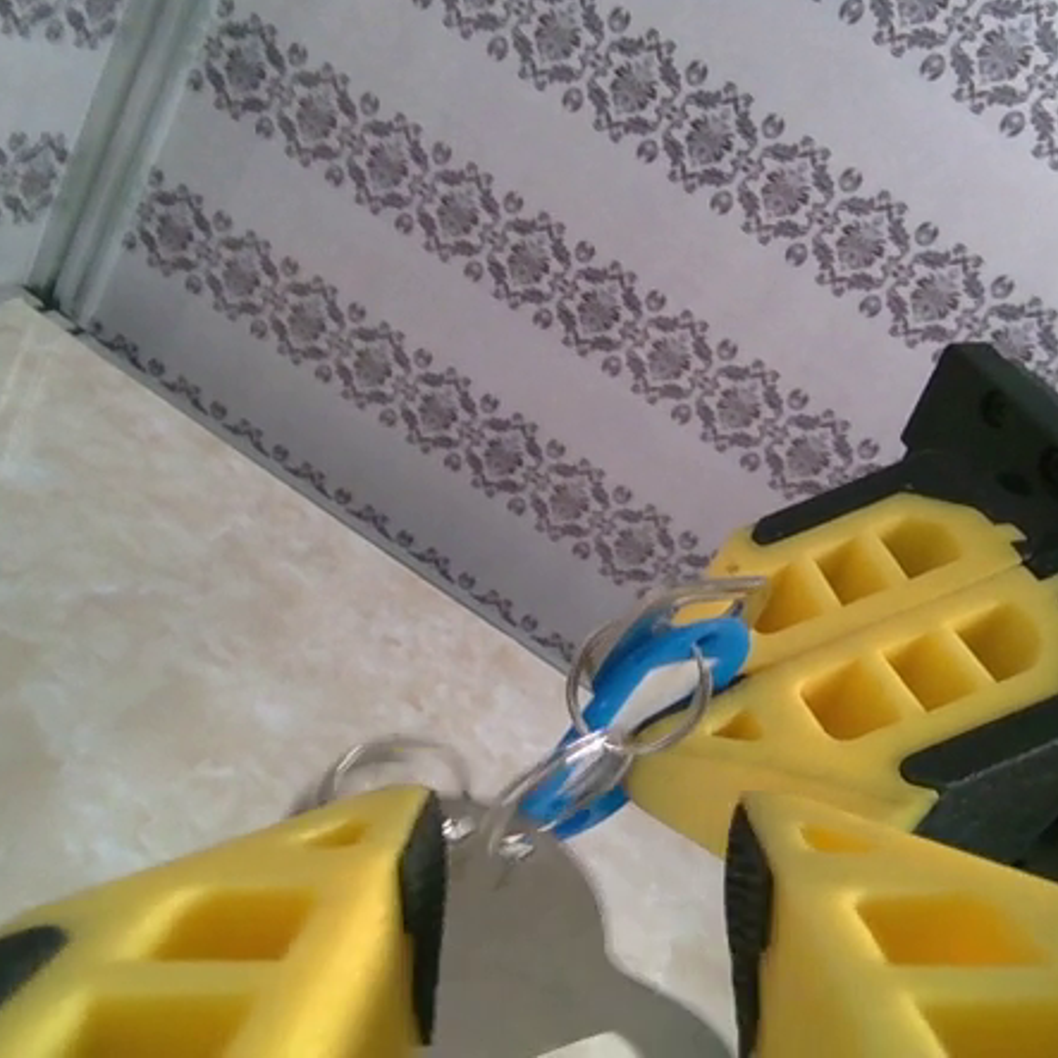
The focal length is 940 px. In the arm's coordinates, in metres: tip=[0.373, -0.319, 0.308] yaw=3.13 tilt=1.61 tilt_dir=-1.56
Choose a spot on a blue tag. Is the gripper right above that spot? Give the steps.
Blue tag: pixel (655, 646)
Where the gripper would land: below the image
Error right in the image ≈ 0.006 m
Error up in the image ≈ 0.028 m
Image right, in the arm's axes = (cos(yaw), sin(yaw)) = (cos(3.13), sin(3.13)) = (-1.000, 0.012)
Image up, in the arm's axes = (-sin(yaw), cos(yaw)) = (-0.012, -1.000)
Move = error right · image right + error up · image up = 0.006 · (-1.000, 0.012) + 0.028 · (-0.012, -1.000) = (-0.006, -0.028) m
Target = tip + move = (0.373, -0.319) + (-0.006, -0.028) = (0.367, -0.347) m
Distance to move = √((-0.006)² + (-0.028)²) = 0.029 m
Lined up (within 0.02 m)? 0.029 ≥ 0.02, so no
